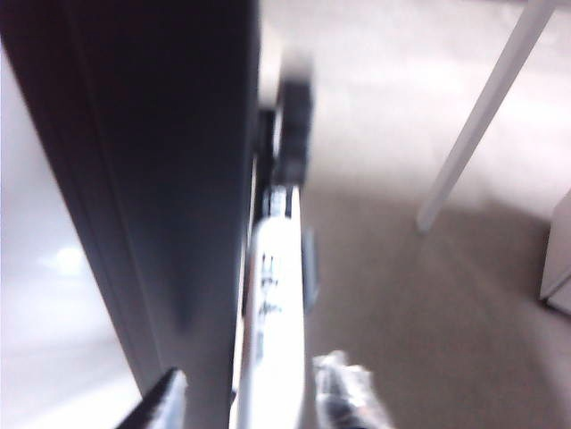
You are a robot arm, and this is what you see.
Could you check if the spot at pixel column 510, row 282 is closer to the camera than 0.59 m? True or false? False
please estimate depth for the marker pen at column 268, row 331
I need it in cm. Approximately 9 cm
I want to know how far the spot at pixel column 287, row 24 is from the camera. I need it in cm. Approximately 209 cm
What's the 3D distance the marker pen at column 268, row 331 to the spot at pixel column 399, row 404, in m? Approximately 0.96 m
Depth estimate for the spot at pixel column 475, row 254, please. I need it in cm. Approximately 125 cm
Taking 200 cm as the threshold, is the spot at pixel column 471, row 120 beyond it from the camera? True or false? False
